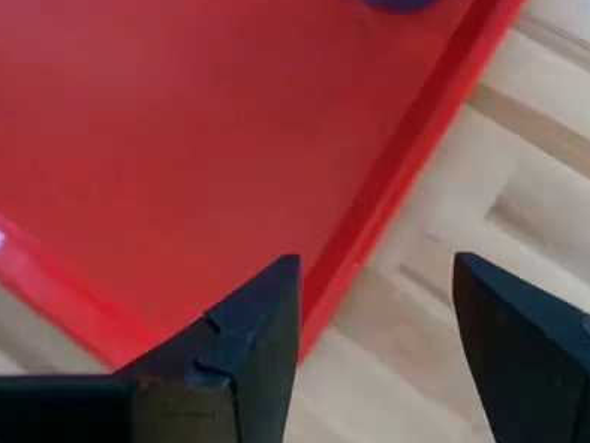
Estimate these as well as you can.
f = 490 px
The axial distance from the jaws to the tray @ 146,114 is 0.18 metres.
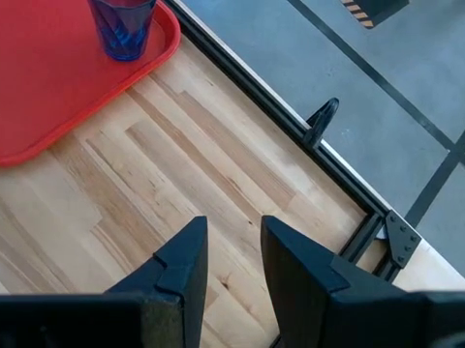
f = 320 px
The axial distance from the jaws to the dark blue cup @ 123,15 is 0.32 metres.
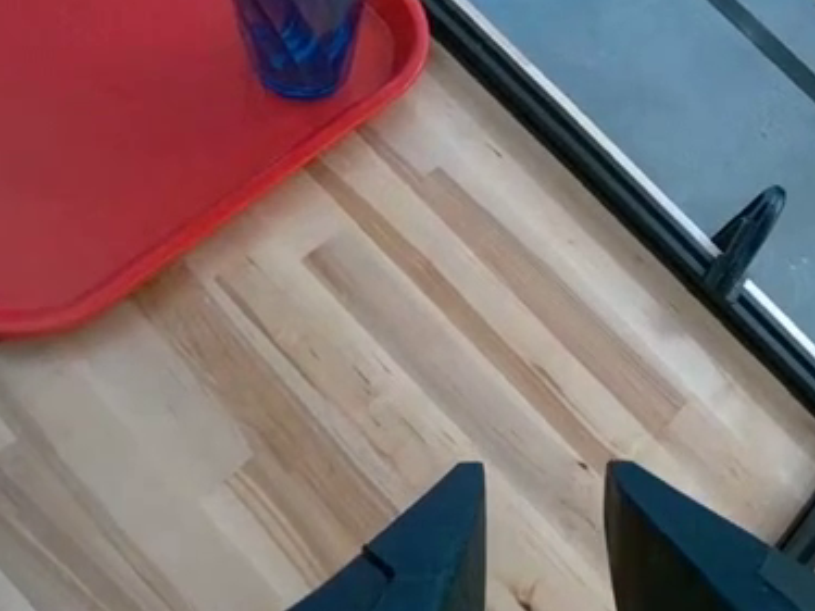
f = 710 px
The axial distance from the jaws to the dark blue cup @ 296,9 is 0.33 metres.
